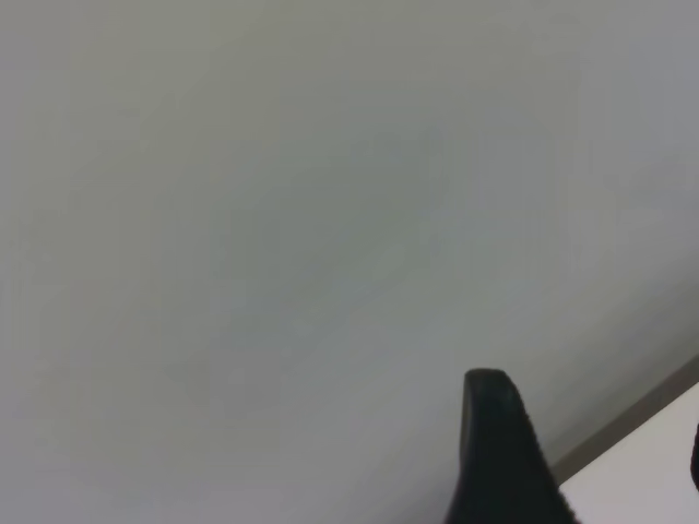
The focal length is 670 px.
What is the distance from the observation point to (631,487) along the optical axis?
53.3 centimetres

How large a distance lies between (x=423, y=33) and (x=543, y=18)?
7.6 centimetres

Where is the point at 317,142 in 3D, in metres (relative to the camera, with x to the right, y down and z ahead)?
(-0.021, -0.070, 0.365)

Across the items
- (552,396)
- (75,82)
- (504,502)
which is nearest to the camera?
(504,502)

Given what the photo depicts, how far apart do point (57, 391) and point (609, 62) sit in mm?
378

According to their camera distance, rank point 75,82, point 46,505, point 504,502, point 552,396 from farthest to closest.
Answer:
1. point 552,396
2. point 46,505
3. point 75,82
4. point 504,502

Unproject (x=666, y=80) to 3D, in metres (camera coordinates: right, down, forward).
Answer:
(0.203, -0.124, 0.441)

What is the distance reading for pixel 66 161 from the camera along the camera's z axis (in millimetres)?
315

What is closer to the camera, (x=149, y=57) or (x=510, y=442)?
(x=510, y=442)

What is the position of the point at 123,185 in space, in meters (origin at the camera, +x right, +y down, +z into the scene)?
(-0.114, -0.042, 0.331)

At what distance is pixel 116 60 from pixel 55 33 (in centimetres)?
2.6

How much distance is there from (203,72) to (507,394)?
0.25 meters

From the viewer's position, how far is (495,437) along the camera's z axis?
0.10 m

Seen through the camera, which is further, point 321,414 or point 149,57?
point 321,414

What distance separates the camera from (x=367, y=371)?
47.1cm

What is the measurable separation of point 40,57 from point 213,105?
0.253ft

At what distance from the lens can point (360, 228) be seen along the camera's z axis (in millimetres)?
410

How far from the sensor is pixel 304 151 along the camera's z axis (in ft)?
1.19

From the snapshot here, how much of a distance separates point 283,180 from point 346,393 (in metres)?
0.18

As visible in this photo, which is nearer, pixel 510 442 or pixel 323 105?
pixel 510 442

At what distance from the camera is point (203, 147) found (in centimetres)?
34.0

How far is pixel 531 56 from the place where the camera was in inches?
15.19

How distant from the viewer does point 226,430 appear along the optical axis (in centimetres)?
45.0
